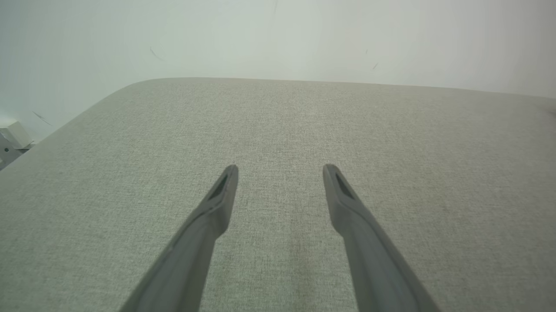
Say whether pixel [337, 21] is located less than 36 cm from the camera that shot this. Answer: No
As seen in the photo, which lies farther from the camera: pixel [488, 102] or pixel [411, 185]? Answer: pixel [488, 102]
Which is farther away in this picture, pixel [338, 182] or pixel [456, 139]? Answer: pixel [456, 139]
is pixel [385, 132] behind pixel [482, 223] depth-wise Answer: Yes
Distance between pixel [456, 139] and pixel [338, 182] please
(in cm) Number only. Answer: 26.2
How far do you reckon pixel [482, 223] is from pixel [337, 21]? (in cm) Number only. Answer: 53.2
